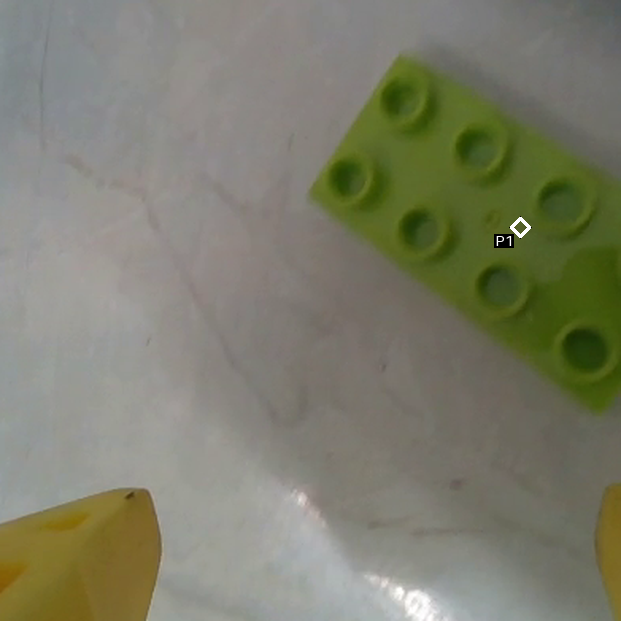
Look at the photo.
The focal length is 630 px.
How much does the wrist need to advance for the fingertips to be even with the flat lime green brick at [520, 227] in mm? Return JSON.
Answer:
{"answer_mm": 26}
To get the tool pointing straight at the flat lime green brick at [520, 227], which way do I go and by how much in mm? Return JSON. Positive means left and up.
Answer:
{"left_mm": -23, "up_mm": 37}
